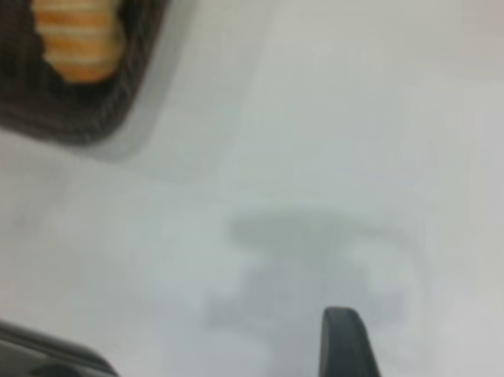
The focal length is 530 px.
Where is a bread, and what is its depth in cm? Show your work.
Location: (76, 39)
Opposite edges: (43, 41), (124, 41)
Apparent size = 124 - 43 = 81 px
Real size ≈ 5.7 cm
Depth = focal length × real size / apparent size = 530 × 5.7 / 81 = 37.3 cm
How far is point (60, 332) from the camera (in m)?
0.443
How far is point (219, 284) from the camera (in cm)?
44.6
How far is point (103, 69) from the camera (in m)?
0.395
